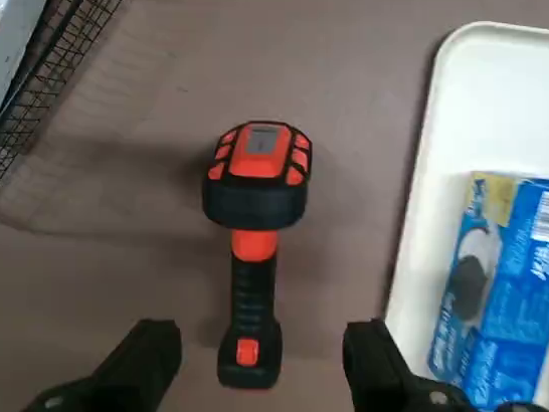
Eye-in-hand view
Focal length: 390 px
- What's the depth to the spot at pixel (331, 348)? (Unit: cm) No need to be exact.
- Roughly 35 centimetres from the viewpoint.
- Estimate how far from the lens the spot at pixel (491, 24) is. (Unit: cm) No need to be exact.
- About 29 centimetres from the camera.
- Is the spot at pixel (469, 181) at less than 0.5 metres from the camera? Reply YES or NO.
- YES.
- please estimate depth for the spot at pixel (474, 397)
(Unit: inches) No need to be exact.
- 11 inches, roughly.
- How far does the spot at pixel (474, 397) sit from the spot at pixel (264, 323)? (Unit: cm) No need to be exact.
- ~17 centimetres
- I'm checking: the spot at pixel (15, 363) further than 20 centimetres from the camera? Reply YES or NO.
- YES.
